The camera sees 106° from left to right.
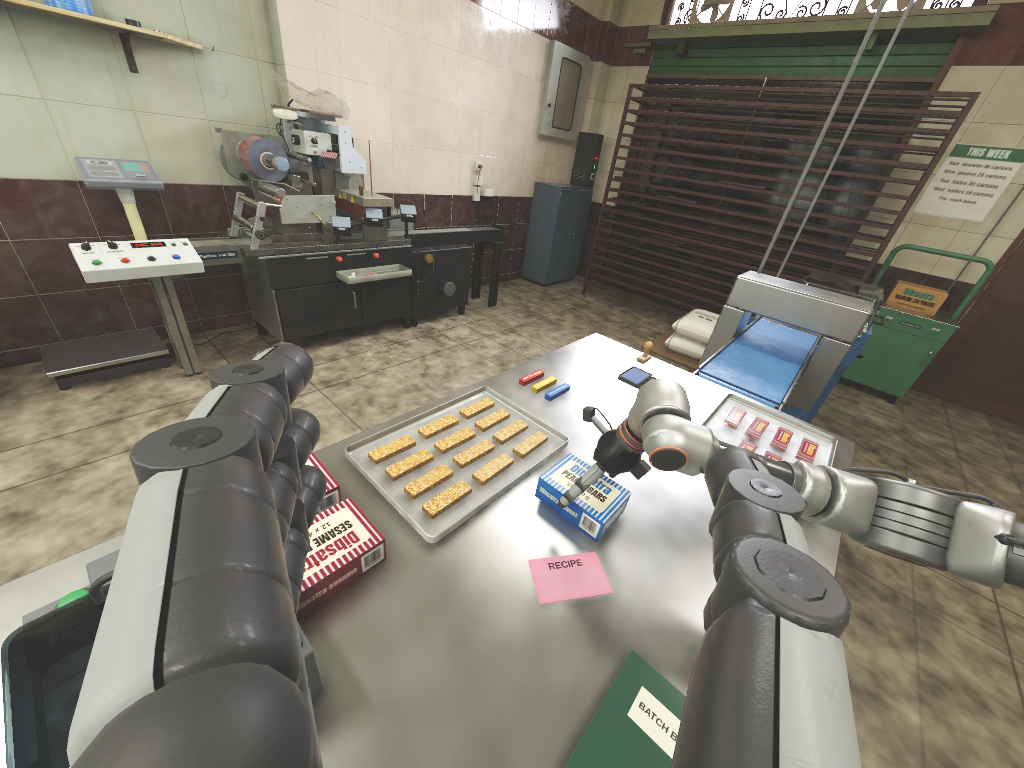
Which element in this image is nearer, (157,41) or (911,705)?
(911,705)

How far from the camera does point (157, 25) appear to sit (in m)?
2.111

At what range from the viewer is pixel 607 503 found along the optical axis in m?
0.726

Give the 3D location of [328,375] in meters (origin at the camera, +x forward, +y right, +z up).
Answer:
(2.611, -1.242, 0.058)

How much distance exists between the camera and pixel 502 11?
11.117ft

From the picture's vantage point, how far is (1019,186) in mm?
2937

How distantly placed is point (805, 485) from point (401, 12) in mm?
3863

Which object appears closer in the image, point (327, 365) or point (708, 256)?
point (327, 365)

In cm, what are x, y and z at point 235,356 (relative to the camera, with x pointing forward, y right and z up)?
(266.2, -190.8, 19.0)

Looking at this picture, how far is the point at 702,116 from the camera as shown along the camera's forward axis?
3503 millimetres

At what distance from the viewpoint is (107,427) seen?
195.3cm

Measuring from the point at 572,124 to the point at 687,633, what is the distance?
17.264 ft

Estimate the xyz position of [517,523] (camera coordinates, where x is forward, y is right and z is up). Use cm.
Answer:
(72.8, 1.0, -26.3)

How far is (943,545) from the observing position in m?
0.477

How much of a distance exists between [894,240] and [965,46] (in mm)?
1371

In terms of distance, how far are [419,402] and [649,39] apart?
4.597m

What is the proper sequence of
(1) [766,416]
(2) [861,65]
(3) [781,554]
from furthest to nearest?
(2) [861,65]
(1) [766,416]
(3) [781,554]

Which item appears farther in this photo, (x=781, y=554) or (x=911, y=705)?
(x=911, y=705)

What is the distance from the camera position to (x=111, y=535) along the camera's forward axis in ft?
4.867

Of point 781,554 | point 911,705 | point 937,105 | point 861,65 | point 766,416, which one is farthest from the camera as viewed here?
point 861,65

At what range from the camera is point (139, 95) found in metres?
2.171

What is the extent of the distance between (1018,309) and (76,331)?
22.365 feet

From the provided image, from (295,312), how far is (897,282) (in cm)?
477.1
